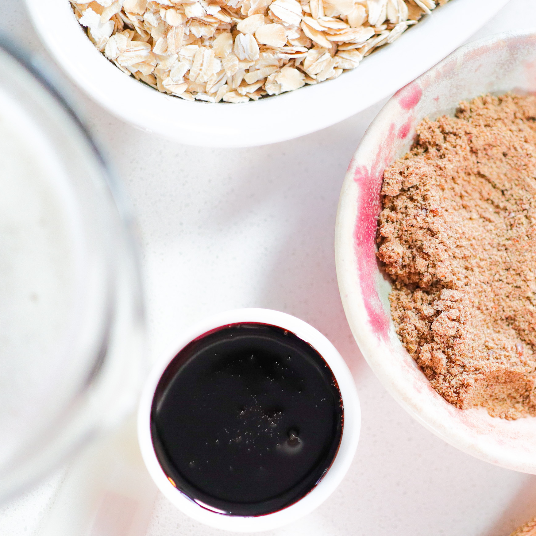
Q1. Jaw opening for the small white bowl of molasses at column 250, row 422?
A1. 0.062 meters

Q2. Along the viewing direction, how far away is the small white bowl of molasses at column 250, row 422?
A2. 0.333 meters

